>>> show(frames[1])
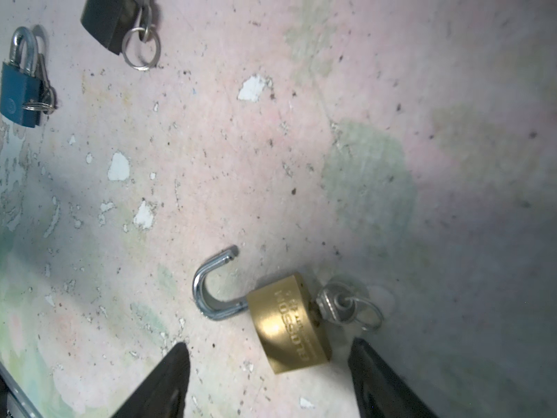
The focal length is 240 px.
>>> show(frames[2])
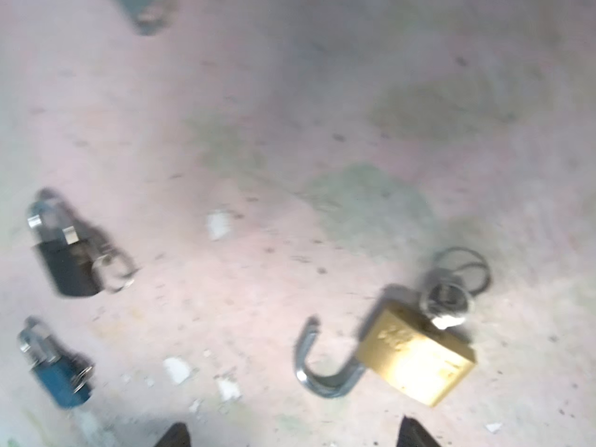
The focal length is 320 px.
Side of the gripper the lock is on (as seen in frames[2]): right
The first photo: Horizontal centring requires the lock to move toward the right.
